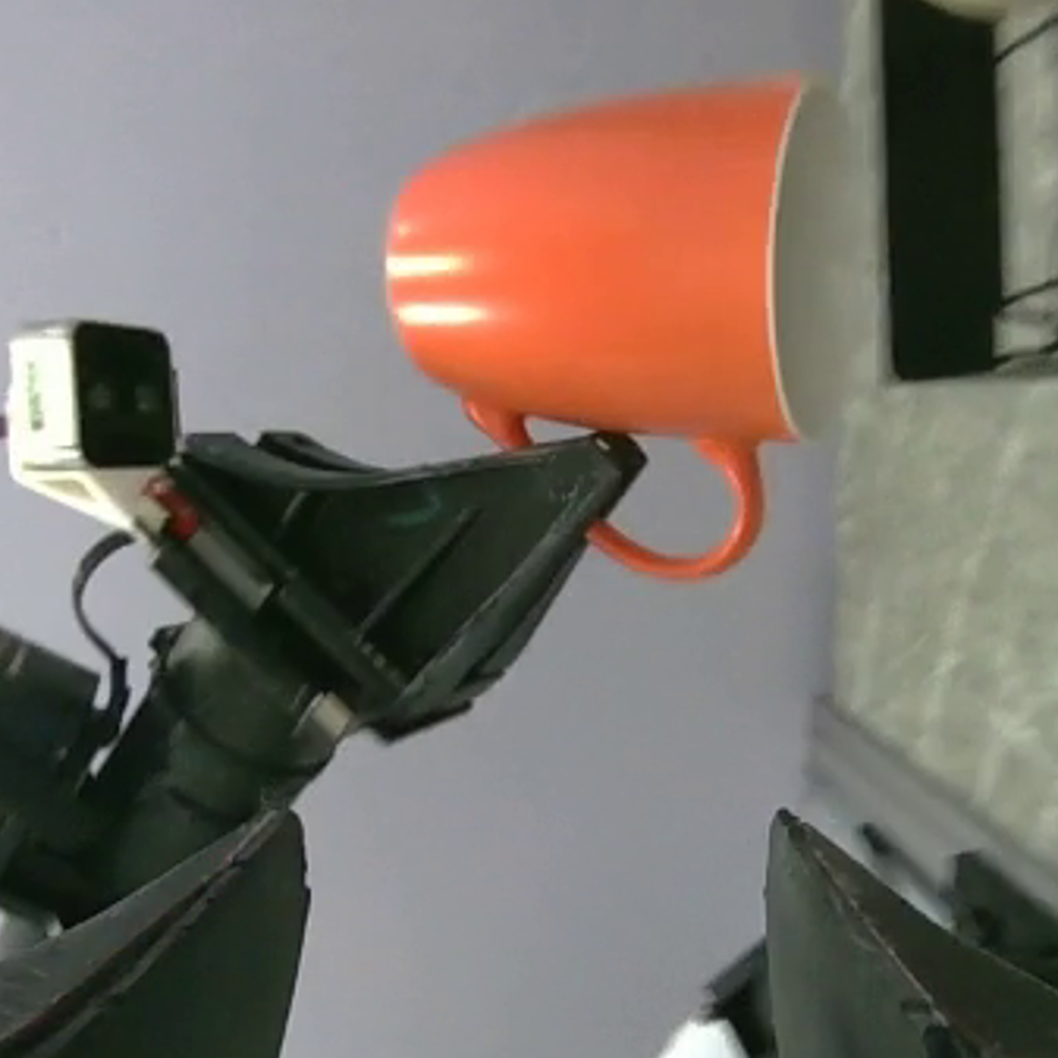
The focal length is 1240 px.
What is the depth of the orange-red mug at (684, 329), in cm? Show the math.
True size ≈ 11.0 cm
Endpoints: (397, 329), (842, 329)
Size in pixels = 842 - 397 = 445 px
Distance from the camera = focal length * true size / size in pixels = 1240 * 11.0 / 445 = 30.7 cm
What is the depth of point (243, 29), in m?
0.603
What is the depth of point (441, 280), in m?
0.301
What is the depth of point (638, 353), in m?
0.288
